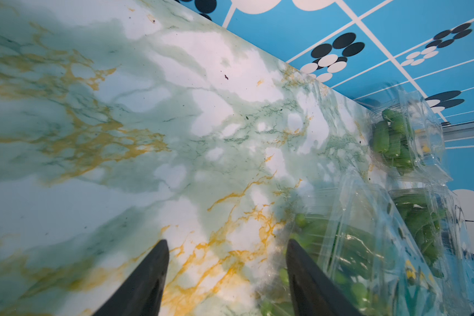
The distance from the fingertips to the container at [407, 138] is thirty-nine centimetres.
